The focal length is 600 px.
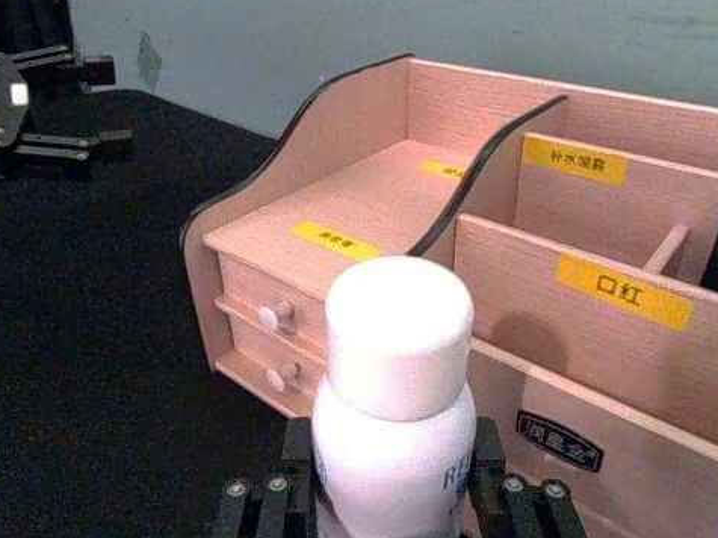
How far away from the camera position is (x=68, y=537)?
0.253 meters

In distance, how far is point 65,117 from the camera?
740mm

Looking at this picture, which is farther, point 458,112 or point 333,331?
point 458,112

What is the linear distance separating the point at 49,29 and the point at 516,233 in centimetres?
87.9

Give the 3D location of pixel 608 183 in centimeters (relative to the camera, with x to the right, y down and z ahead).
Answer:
(11.4, -3.9, 27.0)

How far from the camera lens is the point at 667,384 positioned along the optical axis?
0.228m

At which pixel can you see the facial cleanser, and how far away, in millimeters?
(395,387), 123 millimeters

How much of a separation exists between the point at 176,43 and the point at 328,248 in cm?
55.1

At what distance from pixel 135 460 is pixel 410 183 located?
0.667 ft

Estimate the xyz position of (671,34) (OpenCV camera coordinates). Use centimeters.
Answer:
(18.3, -13.8, 34.0)

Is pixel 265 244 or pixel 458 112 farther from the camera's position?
pixel 458 112

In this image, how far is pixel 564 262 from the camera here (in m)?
0.234

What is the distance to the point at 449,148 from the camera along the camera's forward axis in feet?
1.257

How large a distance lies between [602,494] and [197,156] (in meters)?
0.521

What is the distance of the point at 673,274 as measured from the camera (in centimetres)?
25.6

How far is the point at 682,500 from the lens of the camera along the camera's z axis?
17.8cm

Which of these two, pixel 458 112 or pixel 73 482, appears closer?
pixel 73 482

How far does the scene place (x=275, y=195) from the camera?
1.068 feet
